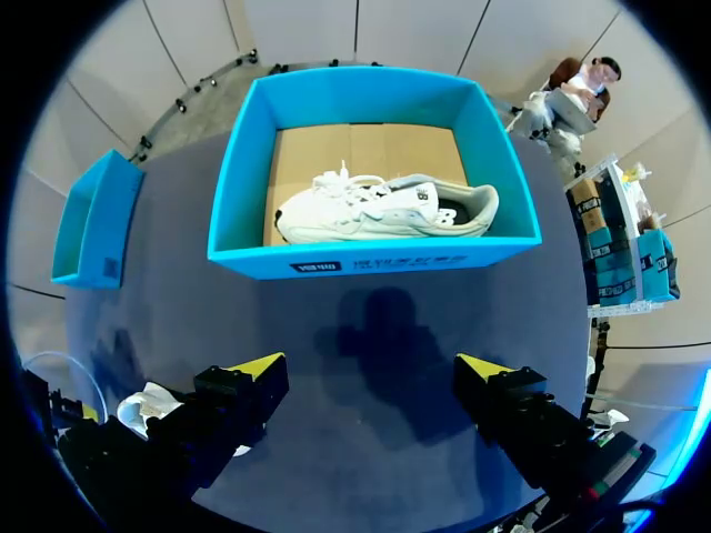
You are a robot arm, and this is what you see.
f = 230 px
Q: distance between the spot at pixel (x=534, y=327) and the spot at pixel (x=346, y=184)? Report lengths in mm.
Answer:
402 mm
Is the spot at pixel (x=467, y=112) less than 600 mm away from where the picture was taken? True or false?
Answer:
True
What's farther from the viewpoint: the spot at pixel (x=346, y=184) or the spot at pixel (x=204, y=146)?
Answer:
The spot at pixel (x=204, y=146)
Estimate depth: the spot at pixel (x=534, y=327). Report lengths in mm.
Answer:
350 mm
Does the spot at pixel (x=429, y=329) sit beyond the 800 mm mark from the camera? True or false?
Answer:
False
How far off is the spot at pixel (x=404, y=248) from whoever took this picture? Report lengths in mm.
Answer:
215 mm
